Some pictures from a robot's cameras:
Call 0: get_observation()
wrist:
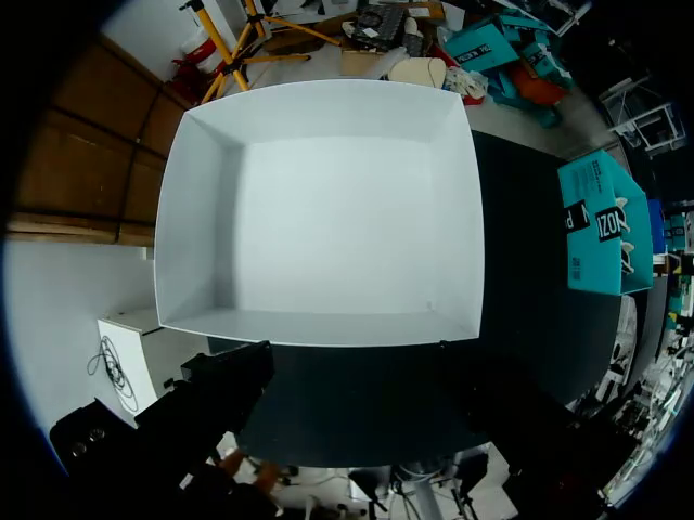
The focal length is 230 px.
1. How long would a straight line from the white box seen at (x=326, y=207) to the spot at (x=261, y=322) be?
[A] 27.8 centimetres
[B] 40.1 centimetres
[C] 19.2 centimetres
C
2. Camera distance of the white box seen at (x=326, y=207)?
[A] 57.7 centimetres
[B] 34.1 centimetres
B
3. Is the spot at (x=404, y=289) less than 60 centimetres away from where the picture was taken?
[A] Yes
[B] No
A
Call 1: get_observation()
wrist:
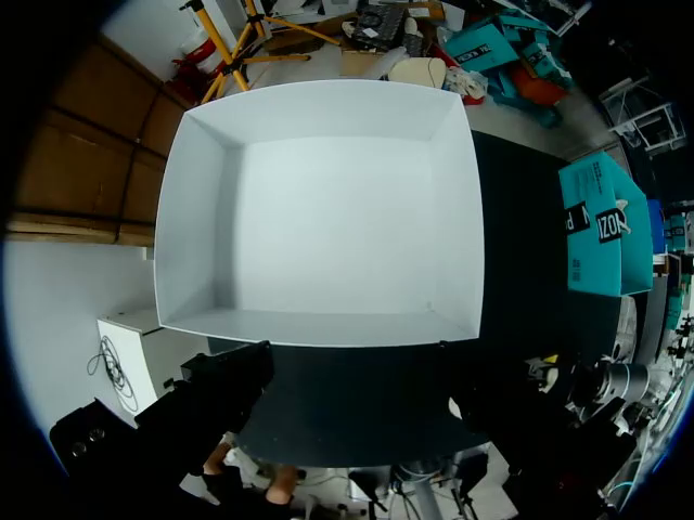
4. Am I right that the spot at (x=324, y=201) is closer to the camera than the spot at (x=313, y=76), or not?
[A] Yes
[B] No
A
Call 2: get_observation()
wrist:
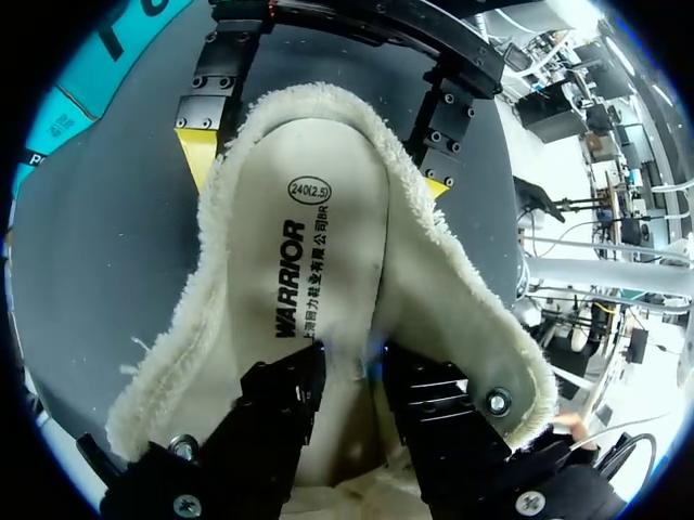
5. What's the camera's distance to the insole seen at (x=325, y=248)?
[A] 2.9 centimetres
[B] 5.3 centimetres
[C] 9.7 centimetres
C
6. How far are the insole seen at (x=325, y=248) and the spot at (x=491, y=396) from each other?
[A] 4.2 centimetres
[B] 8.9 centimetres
B
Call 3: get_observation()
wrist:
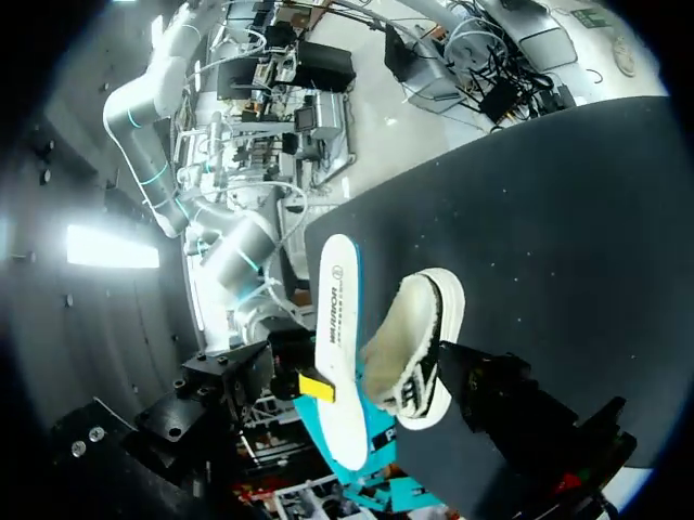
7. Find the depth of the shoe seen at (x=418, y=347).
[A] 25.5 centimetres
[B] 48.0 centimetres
A
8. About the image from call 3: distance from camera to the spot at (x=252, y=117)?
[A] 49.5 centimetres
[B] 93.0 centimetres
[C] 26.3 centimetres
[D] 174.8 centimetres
D
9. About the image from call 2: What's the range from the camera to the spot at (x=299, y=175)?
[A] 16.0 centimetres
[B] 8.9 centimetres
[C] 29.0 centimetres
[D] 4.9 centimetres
B
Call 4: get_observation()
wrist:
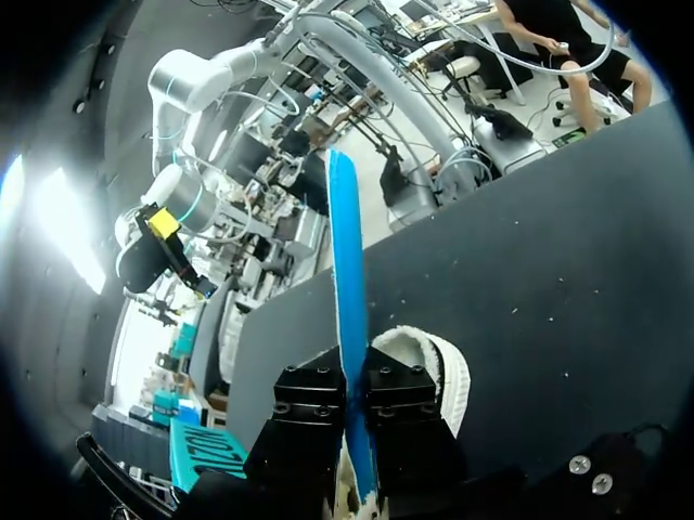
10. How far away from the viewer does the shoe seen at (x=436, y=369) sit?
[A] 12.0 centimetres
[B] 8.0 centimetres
A
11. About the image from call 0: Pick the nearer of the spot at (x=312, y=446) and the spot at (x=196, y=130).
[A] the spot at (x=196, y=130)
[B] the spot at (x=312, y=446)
A
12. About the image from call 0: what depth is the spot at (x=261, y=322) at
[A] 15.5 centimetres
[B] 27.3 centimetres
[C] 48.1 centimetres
B
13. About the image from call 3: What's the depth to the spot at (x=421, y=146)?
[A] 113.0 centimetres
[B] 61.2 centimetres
A
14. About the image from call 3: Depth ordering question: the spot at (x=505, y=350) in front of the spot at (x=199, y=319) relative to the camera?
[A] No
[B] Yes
B
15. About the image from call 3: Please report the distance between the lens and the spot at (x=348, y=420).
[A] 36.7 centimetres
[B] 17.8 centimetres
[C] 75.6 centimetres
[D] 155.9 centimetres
B
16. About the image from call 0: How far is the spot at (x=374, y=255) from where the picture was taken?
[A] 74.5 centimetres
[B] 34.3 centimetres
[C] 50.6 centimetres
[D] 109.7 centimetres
B
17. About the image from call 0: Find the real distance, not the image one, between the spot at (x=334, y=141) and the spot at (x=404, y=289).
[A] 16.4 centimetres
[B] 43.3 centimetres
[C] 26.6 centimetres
C
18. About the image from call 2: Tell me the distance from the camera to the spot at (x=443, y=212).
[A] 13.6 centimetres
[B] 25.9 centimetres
A
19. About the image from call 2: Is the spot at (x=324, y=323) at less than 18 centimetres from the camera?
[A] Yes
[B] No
A
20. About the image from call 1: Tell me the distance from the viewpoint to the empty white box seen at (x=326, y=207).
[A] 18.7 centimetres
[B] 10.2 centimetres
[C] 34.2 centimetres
C
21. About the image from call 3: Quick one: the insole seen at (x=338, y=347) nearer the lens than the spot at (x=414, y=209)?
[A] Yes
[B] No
A
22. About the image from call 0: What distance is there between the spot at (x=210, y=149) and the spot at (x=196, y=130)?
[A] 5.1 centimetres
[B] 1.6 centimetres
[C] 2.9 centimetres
A
